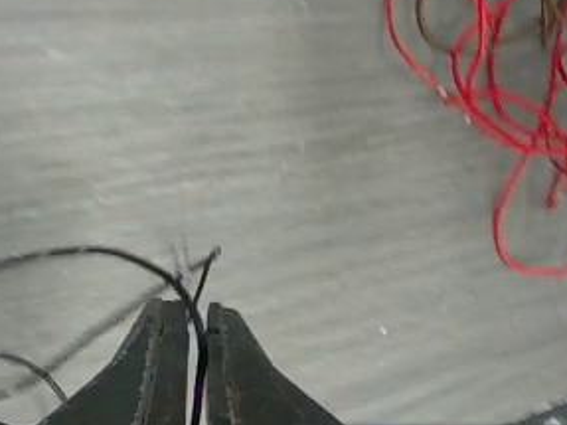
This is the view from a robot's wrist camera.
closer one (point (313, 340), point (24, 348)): point (24, 348)
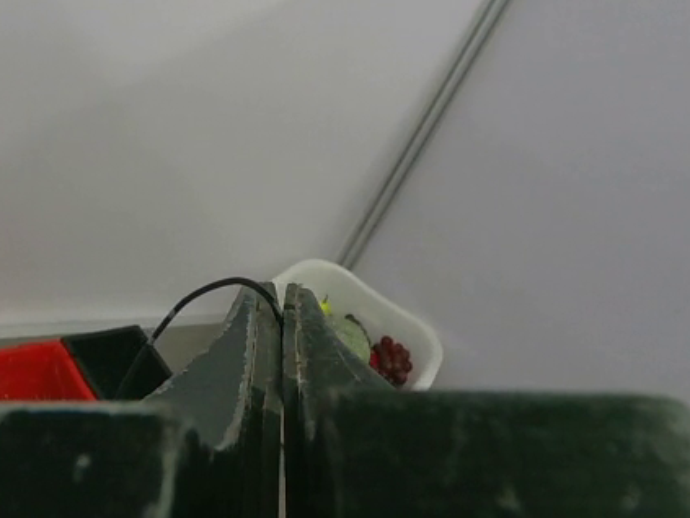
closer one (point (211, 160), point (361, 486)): point (361, 486)
